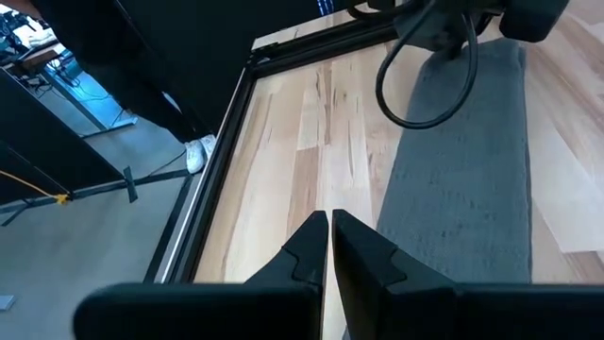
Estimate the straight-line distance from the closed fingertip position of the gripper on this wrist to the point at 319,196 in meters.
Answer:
0.22

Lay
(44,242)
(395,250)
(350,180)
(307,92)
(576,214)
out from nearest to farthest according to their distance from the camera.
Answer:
(395,250)
(576,214)
(350,180)
(307,92)
(44,242)

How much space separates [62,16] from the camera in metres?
1.23

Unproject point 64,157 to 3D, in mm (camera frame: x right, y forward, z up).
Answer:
(-1637, 2063, 106)

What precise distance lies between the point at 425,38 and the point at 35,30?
3351mm

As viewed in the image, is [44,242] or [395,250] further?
[44,242]

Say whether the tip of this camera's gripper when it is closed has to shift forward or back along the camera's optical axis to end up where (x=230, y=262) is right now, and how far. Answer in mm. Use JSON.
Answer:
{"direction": "forward", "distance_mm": 200}

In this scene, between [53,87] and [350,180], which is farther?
[53,87]

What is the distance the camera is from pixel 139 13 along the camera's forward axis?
1291 millimetres

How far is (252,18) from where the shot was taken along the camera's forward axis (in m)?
1.23

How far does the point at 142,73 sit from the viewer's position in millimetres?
1492

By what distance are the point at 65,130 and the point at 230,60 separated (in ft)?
4.31

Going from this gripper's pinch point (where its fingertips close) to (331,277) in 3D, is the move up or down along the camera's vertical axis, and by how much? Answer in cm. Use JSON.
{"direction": "down", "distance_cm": 7.1}

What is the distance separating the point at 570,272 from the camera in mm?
207

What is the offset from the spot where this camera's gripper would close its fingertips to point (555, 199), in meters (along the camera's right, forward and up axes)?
(0.191, 0.133, -0.003)

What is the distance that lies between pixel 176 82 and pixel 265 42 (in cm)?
105.5

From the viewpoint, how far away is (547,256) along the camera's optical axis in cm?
21.8

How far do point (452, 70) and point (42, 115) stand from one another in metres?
2.32

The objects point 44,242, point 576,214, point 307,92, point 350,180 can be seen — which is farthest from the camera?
point 44,242

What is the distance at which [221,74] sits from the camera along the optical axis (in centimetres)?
145.3

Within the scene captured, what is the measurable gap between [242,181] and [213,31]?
3.744 feet

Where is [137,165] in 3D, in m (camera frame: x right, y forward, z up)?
(-1.263, 2.296, 0.053)

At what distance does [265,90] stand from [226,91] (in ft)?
3.57

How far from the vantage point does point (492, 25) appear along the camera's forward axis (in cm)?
40.4

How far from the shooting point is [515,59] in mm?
328

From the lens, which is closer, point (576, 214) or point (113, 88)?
point (576, 214)

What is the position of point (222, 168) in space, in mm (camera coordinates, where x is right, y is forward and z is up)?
(-110, 409, 6)
